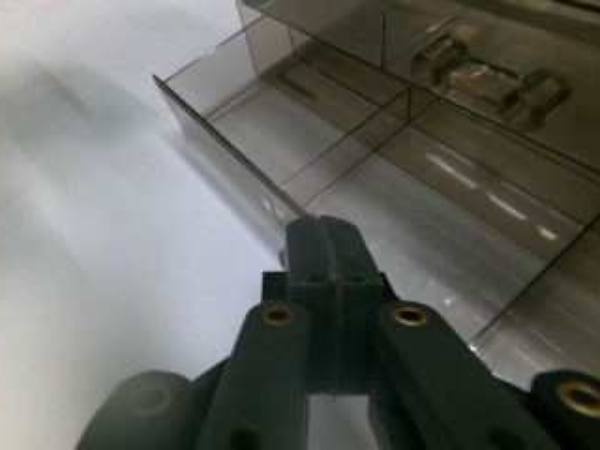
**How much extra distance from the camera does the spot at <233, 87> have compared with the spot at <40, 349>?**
0.066m.

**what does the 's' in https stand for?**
secure

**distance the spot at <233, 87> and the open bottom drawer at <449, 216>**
0.124m.

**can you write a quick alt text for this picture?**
a dark robot gripper reaches toward the front edge of a see-through plastic drawer that's pulled open.

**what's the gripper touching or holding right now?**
looks like the front edge of a clear drawer

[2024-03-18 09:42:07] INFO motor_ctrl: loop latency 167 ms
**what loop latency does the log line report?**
the log line reports a loop latency of 167 ms.

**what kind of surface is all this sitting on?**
it's on a plain, smooth white surface.

